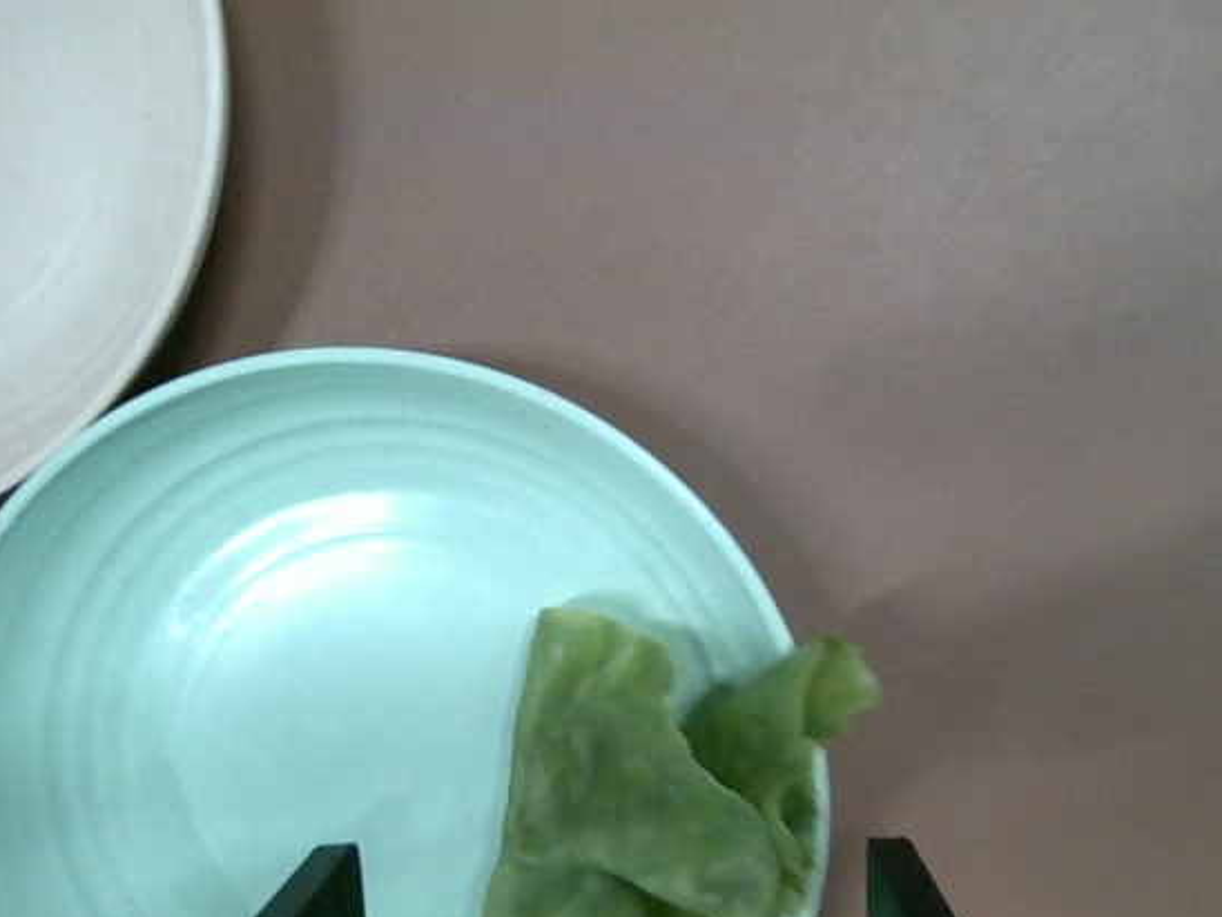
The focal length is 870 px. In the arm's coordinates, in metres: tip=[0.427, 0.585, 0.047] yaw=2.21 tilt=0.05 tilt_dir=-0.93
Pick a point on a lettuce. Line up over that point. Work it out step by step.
Lettuce: at (650, 860)
Where the gripper would land: (621, 838)
Gap right in the image ≈ 0.006 m
Gap up in the image ≈ -0.003 m
Image right, in the arm's axes = (cos(yaw), sin(yaw)) = (cos(2.21), sin(2.21)) = (-0.597, 0.803)
Image up, in the arm's axes = (-sin(yaw), cos(yaw)) = (-0.803, -0.597)
Move = gap right · image right + gap up · image up = 0.006 · (-0.597, 0.803) + (-0.003) · (-0.803, -0.597) = (-0.001, 0.007) m
Goal = tip + move = (0.427, 0.585) + (-0.001, 0.007) = (0.426, 0.592) m
Distance to move = √((-0.001)² + 0.007²) = 0.007 m
Lined up before the move (within 0.02 m)? 0.007 < 0.02, so yes
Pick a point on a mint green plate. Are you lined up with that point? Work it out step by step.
Mint green plate: at (248, 672)
Where the gripper would land: (621, 838)
Gap right in the image ≈ -0.092 m
Gap up in the image ≈ 0.024 m
Image right, in the arm's axes = (cos(yaw), sin(yaw)) = (cos(2.21), sin(2.21)) = (-0.597, 0.803)
Image up, in the arm's axes = (-sin(yaw), cos(yaw)) = (-0.803, -0.597)
Move = gap right · image right + gap up · image up = -0.092 · (-0.597, 0.803) + 0.024 · (-0.803, -0.597) = (0.036, -0.088) m
Goal = tip + move = (0.427, 0.585) + (0.036, -0.088) = (0.463, 0.497) m
Distance to move = √(0.036² + (-0.088)²) = 0.095 m
Lined up (within 0.02 m)? 0.095 ≥ 0.02, so no
